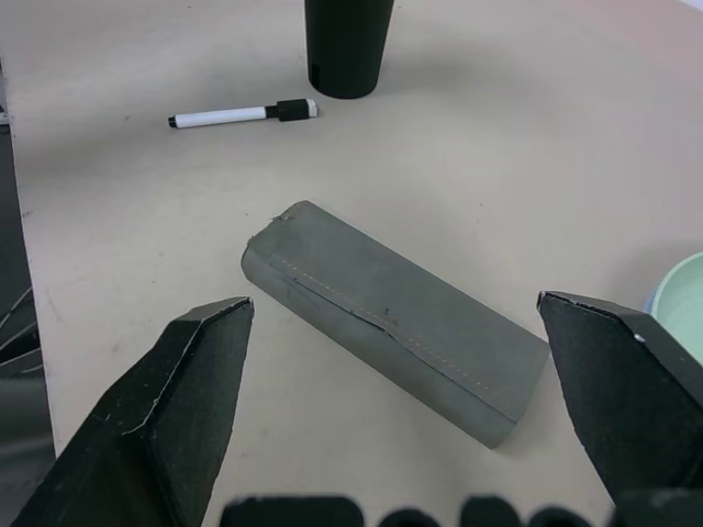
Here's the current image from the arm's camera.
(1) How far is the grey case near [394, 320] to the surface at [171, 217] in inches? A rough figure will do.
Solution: 6 inches
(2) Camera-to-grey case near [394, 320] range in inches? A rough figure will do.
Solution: 9 inches
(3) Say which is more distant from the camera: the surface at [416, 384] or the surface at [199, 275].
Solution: the surface at [199, 275]
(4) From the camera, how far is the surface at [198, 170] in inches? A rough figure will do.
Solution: 11 inches
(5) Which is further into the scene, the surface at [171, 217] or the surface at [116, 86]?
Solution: the surface at [116, 86]
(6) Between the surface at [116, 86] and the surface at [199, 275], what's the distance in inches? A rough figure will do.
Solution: 8 inches
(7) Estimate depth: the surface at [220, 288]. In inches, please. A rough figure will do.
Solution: 9 inches
